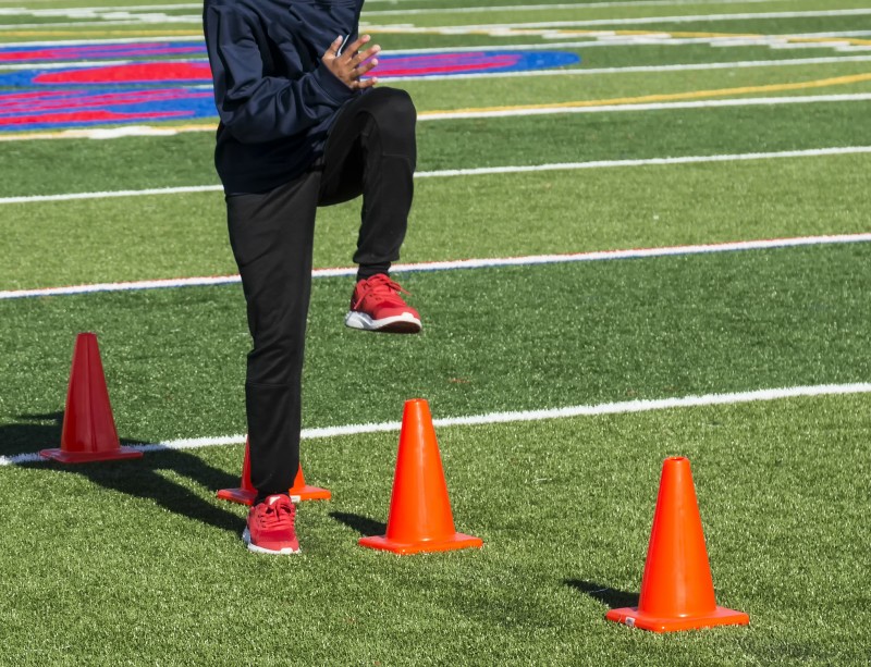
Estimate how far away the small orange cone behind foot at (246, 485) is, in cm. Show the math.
Edges: (243, 461), (330, 498)
True size ~ 32.7 cm
Size in pixels = sqrt((330 - 243)**2 + (498 - 461)**2) = 95 px
Focal length ~ 3190 px
Distance from the camera = focal length * true size / size in pixels = 3190 * 32.7 / 95 = 1098.0 cm
